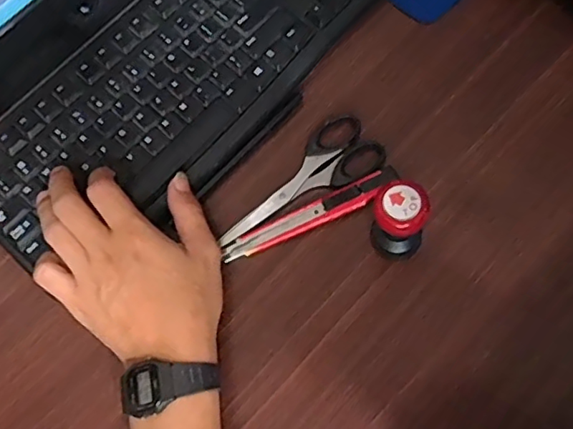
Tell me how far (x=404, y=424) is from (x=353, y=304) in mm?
90

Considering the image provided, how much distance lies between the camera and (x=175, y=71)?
0.46 meters

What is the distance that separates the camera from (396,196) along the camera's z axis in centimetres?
35.2

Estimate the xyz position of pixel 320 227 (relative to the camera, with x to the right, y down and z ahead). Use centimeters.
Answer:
(2.6, 1.0, 42.4)

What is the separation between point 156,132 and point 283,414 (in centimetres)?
23.4

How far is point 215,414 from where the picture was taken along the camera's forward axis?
0.36 m

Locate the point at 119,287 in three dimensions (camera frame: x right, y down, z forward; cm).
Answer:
(-11.0, 4.8, 37.6)

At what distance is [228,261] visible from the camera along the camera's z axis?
42.9cm

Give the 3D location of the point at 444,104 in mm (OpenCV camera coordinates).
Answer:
(128, -89, 449)

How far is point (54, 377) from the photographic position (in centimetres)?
41.5

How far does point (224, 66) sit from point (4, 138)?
0.594 ft

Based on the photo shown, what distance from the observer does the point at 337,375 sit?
0.40 metres

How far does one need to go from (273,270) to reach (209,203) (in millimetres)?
76

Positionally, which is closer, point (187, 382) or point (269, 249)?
point (187, 382)

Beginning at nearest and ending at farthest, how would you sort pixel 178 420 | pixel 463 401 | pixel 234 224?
pixel 178 420 → pixel 463 401 → pixel 234 224

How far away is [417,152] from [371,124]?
0.04 meters

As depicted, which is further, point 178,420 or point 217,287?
point 217,287

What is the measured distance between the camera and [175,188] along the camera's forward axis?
416mm

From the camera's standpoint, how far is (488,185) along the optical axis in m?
0.43

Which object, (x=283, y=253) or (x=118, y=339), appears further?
(x=283, y=253)

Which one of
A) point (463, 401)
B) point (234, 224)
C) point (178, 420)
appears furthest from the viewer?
point (234, 224)

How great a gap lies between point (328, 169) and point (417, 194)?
10.3cm

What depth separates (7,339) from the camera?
43.2 centimetres
